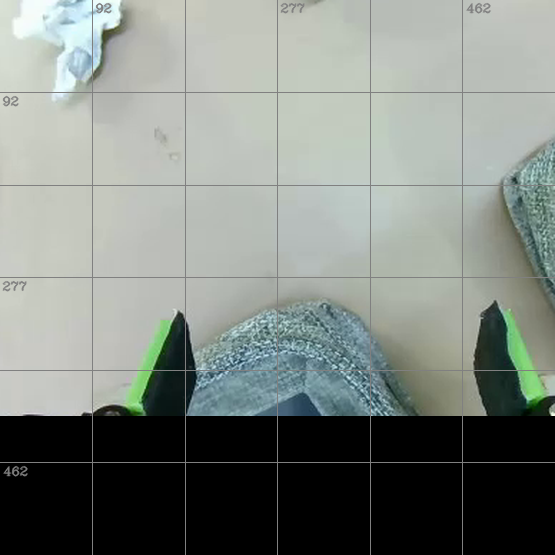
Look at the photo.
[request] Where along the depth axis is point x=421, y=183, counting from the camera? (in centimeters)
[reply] ~23.4cm.
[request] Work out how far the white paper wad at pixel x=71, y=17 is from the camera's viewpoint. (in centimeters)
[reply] ~24.8cm.
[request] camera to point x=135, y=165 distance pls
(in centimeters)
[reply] ~26.6cm.
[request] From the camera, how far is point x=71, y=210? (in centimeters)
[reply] ~27.3cm.
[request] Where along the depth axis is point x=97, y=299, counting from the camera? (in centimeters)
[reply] ~26.5cm.
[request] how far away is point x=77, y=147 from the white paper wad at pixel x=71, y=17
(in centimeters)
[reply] ~7.2cm.
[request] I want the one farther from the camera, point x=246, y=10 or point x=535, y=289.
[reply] Point x=246, y=10.
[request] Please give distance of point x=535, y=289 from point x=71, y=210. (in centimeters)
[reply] ~24.2cm.
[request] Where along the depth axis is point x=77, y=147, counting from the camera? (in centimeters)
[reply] ~27.5cm.
